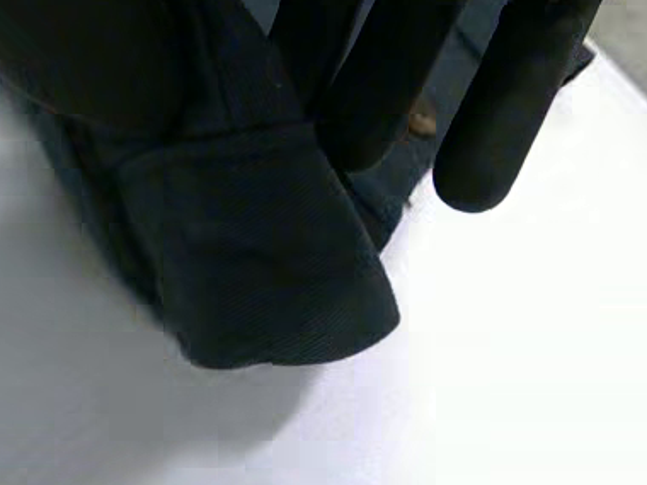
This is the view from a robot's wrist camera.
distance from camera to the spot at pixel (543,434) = 8.7 in
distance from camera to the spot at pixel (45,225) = 5.9 in
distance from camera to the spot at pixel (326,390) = 6.9 in
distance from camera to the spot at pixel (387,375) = 7.5 in
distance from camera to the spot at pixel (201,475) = 5.6 in
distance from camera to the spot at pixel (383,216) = 9.0 in
